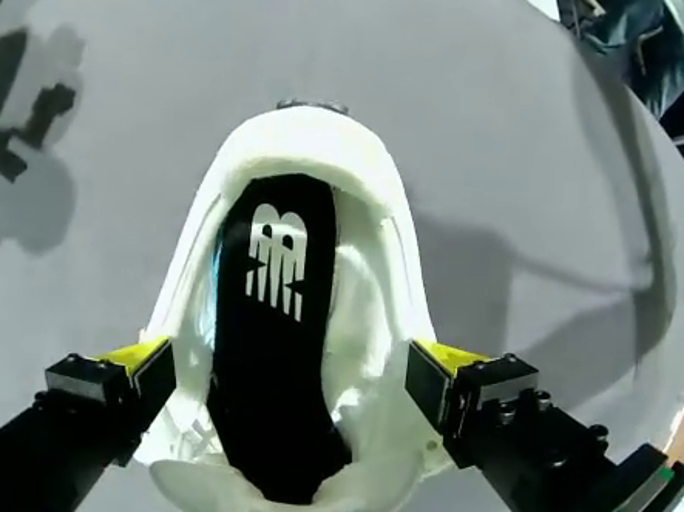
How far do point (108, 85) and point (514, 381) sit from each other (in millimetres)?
272

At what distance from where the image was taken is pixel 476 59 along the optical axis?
0.21m

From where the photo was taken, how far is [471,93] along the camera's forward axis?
21.0cm

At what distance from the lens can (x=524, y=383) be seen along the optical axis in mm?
70

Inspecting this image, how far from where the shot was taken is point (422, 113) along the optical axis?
204 millimetres

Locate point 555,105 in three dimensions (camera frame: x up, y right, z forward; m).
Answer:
(0.128, 0.198, 0.226)

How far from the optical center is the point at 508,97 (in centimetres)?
21.7

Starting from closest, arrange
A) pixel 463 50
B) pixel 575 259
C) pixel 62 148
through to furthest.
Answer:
pixel 62 148, pixel 463 50, pixel 575 259

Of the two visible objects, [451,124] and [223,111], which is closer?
[223,111]

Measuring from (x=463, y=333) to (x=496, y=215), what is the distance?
8.7 cm

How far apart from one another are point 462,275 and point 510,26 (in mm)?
231

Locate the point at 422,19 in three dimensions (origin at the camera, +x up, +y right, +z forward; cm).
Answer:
(18.1, 6.9, 20.1)

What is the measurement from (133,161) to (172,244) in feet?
0.20

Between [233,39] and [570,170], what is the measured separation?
0.959ft

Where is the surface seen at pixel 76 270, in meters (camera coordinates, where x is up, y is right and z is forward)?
(-0.015, -0.178, 0.168)

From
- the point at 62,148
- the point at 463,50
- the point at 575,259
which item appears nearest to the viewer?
the point at 62,148

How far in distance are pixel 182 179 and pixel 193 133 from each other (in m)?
0.03

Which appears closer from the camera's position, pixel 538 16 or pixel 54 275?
pixel 54 275

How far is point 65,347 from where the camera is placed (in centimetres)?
16.8

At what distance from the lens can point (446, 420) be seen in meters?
0.08

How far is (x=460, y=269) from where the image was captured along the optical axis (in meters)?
0.21

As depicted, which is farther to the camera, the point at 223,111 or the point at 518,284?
the point at 518,284

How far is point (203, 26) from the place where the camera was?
17.3 cm
